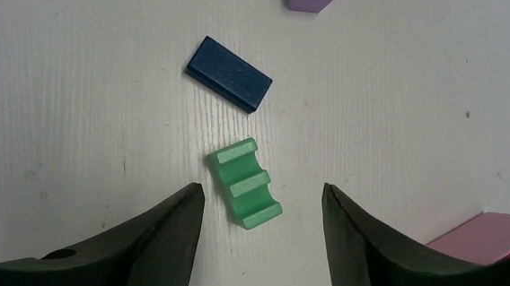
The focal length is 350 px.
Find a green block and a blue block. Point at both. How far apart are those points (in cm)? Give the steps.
Green block: pixel (243, 180), depth ~ 24.4 cm
Blue block: pixel (215, 67), depth ~ 25.8 cm
Gap in the image plane ~ 8.5 cm
Depth gap = 25.8 - 24.4 = 1.4 cm
Distance = sqrt(gap in the image plane**2 + depth gap**2) = sqrt(8.5**2 + 1.4**2) = 8.6 cm
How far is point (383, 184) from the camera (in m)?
0.319
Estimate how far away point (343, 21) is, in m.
0.314
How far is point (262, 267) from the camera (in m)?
0.276
